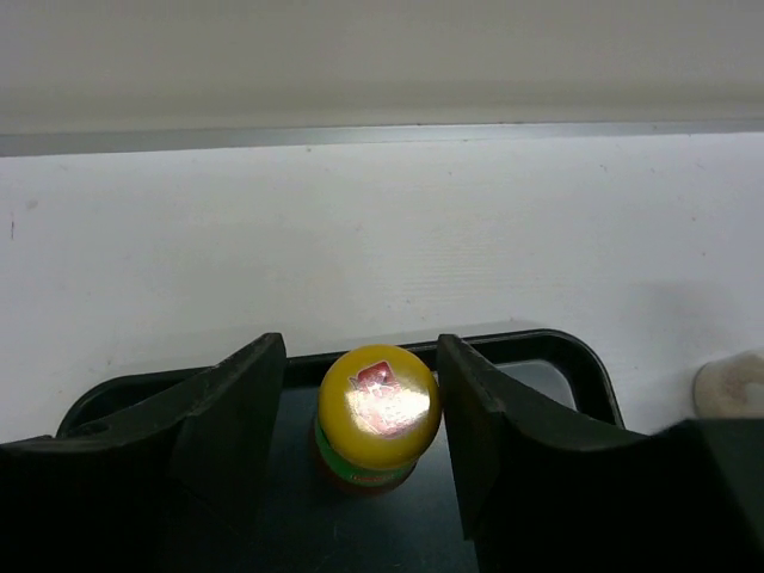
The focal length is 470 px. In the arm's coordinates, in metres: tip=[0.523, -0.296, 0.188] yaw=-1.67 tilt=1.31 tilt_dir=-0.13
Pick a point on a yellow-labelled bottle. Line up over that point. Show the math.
Yellow-labelled bottle: pixel (377, 420)
Spot straight below the gripper: (358, 344)
Gap right in the image ≈ 0.004 m
Gap up in the image ≈ -0.028 m
Image right, in the arm's axes = (cos(yaw), sin(yaw)) = (cos(-1.67), sin(-1.67)) = (-0.099, -0.995)
Image up, in the arm's axes = (-sin(yaw), cos(yaw)) = (0.995, -0.099)
Move = gap right * image right + gap up * image up = 0.004 * (-0.099, -0.995) + (-0.028) * (0.995, -0.099) = (-0.028, -0.001) m
New position = tip + move = (0.523, -0.296) + (-0.028, -0.001) = (0.495, -0.297) m
Length of the move = sqrt((-0.028)^2 + (-0.001)^2) = 0.028 m
Lined up before moving (within 0.02 m)? 0.028 >= 0.02, so no
